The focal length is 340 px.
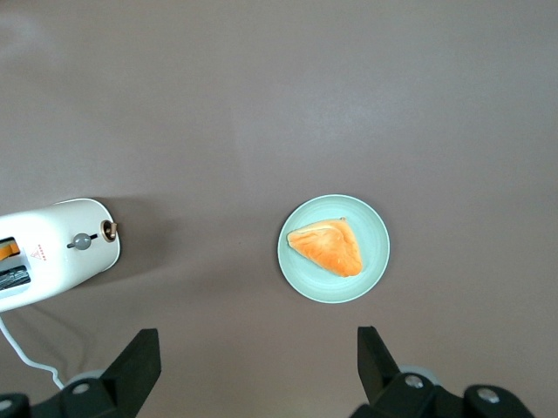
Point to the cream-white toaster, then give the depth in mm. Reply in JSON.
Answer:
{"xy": [52, 252], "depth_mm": 452}

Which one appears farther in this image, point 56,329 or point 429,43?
point 56,329

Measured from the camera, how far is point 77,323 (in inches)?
24.98

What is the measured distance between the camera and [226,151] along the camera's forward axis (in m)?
0.595

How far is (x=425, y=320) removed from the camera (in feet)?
2.103

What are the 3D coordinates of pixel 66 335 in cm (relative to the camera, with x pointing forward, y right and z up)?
(63.8, -41.4, -24.2)

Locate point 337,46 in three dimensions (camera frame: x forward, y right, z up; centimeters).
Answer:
(57.5, 9.5, 28.1)

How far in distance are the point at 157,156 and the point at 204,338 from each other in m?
0.352

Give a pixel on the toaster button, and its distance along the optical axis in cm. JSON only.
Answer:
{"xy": [83, 243], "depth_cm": 46.9}

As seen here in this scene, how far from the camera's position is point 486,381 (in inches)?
25.96

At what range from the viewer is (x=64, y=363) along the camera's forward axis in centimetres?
64.5

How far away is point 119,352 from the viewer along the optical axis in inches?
25.32

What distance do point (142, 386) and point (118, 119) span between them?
1.858 ft

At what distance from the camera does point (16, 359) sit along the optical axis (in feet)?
2.108

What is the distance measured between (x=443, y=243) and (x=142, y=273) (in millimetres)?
562

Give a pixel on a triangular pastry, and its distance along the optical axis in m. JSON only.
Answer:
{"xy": [329, 246], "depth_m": 0.572}

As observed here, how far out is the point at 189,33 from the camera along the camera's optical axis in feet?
1.867

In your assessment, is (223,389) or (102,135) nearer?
(102,135)

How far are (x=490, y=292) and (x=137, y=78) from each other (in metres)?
0.756

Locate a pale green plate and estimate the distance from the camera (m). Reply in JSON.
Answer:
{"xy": [375, 228], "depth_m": 0.604}
